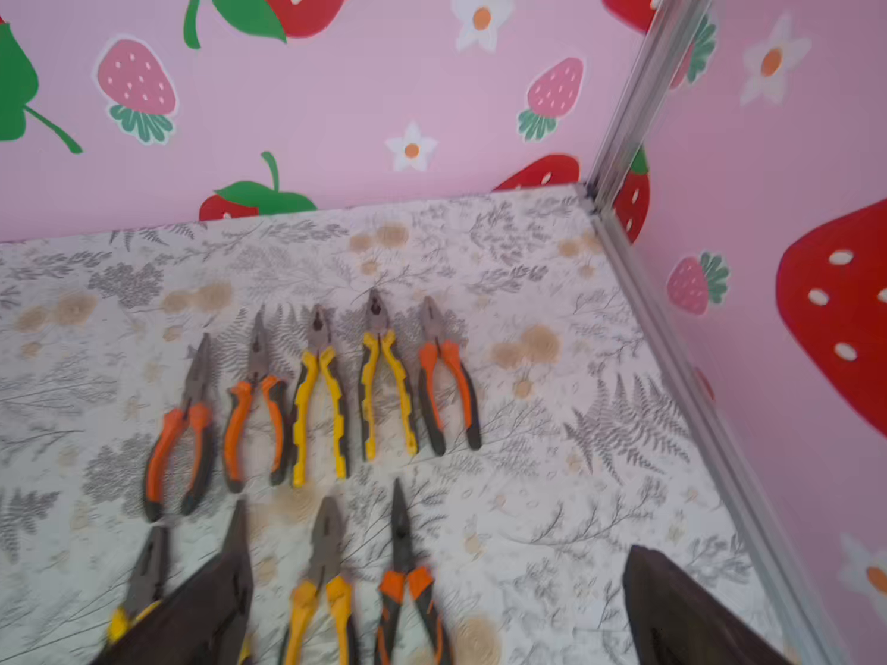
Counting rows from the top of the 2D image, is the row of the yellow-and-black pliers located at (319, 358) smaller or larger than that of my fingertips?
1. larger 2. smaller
2
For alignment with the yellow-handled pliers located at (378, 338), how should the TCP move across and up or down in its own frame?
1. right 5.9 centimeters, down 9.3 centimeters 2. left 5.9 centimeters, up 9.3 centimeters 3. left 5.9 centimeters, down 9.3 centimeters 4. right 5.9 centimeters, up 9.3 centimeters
3
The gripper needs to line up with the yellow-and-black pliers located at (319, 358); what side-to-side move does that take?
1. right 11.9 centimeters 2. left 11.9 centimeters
2
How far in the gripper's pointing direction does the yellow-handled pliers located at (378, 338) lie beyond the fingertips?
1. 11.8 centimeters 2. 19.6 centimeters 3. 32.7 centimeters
3
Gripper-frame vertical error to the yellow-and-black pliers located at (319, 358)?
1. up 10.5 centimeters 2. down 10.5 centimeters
2
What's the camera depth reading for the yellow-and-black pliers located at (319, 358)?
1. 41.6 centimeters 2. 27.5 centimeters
1
